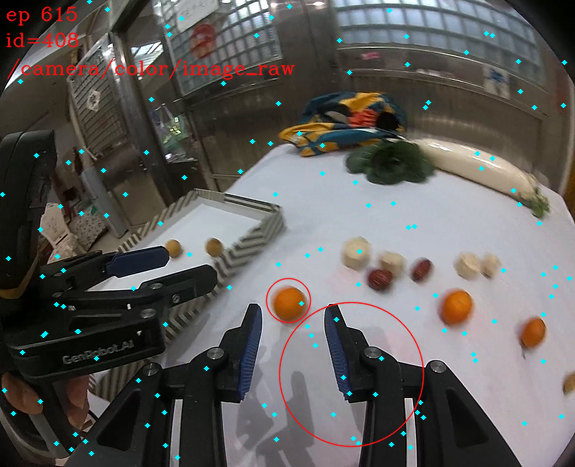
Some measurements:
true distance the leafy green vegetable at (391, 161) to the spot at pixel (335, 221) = 189 mm
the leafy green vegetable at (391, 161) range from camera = 354 mm
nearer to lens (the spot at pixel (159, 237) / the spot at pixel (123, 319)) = the spot at pixel (123, 319)
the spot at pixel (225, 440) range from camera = 127 mm
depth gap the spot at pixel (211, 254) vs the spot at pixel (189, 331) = 67 mm
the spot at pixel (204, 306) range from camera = 230 mm
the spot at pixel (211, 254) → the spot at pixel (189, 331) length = 107 mm
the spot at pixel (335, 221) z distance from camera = 299 mm
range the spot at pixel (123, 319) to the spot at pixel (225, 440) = 140 mm
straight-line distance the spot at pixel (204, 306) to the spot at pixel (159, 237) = 219 mm
